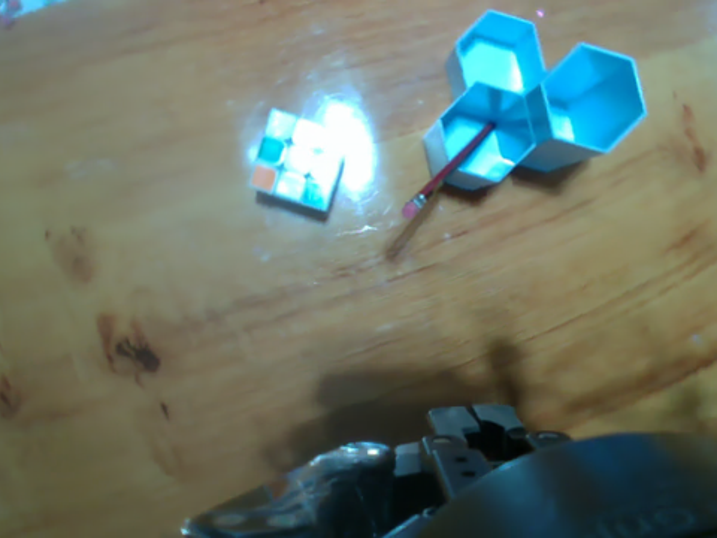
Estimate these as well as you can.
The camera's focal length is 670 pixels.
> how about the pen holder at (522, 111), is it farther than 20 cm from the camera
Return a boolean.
true
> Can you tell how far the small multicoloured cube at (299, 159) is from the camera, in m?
0.45 m
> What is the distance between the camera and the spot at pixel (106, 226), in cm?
50 cm
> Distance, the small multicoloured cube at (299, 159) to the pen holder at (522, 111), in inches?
6 in
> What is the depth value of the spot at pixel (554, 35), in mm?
509 mm
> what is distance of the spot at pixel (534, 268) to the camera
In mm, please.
513 mm
